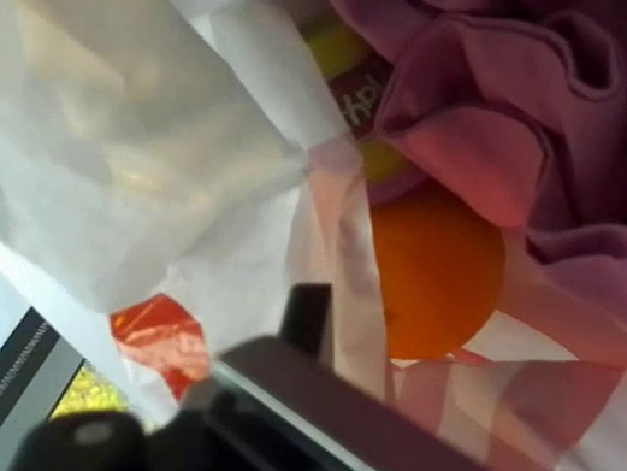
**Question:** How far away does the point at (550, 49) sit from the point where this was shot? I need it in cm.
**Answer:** That's 20.4 cm.

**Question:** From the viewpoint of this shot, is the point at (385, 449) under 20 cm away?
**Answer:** yes

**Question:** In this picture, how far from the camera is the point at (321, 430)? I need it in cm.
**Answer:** Close to 9.9 cm.

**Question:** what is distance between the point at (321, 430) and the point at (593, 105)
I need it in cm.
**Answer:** That's roughly 13.5 cm.

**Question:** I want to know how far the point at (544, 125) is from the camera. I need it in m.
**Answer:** About 0.216 m from the camera.

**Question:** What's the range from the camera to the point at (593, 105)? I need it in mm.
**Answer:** The camera is 205 mm from the point at (593, 105).

